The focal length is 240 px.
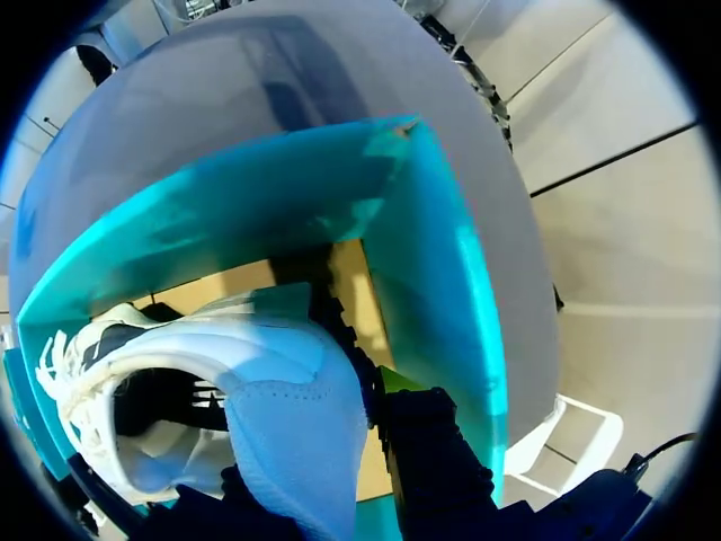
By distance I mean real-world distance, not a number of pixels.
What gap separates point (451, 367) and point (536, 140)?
1.367m

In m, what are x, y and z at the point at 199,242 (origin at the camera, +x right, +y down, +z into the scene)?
(-0.086, -0.018, 0.108)

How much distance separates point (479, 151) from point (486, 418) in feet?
0.923

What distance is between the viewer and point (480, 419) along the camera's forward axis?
0.244 ft

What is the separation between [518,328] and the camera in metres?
0.226

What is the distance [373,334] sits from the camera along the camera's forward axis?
0.649ft

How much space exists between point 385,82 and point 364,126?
0.255 meters

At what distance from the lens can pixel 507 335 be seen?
0.732ft

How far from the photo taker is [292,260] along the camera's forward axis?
0.635 feet

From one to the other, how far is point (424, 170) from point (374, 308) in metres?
0.142

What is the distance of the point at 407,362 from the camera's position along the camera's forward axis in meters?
0.163

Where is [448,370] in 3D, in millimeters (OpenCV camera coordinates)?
(41, 43, 96)

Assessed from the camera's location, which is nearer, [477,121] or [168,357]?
[168,357]

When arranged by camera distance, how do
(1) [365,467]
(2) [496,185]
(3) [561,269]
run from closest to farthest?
1. (1) [365,467]
2. (2) [496,185]
3. (3) [561,269]

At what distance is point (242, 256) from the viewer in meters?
0.160

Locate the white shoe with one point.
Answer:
(282, 417)

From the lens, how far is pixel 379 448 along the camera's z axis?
18.9 cm

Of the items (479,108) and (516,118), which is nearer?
(479,108)
